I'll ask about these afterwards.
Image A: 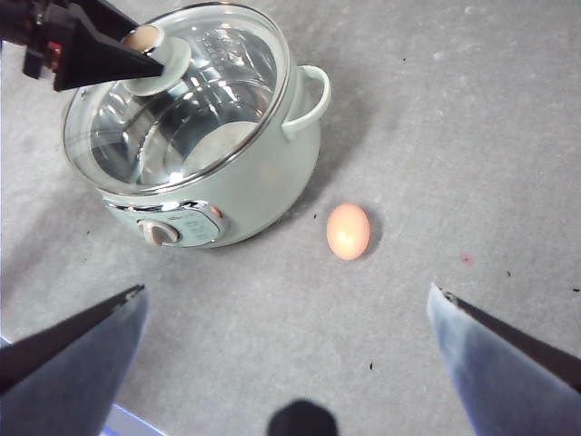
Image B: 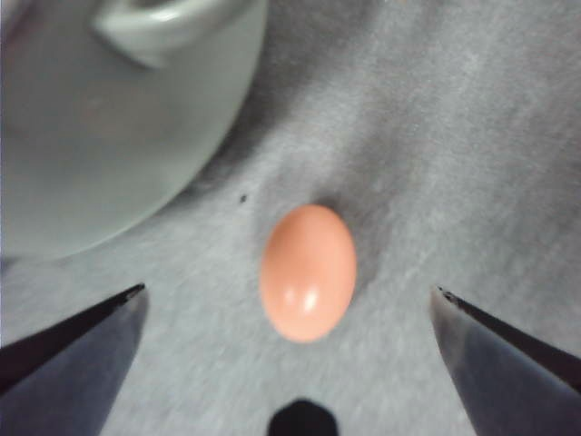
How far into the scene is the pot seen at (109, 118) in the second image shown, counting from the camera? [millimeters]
121 millimeters
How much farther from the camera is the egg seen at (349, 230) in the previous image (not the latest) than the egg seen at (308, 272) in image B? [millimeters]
222 millimeters
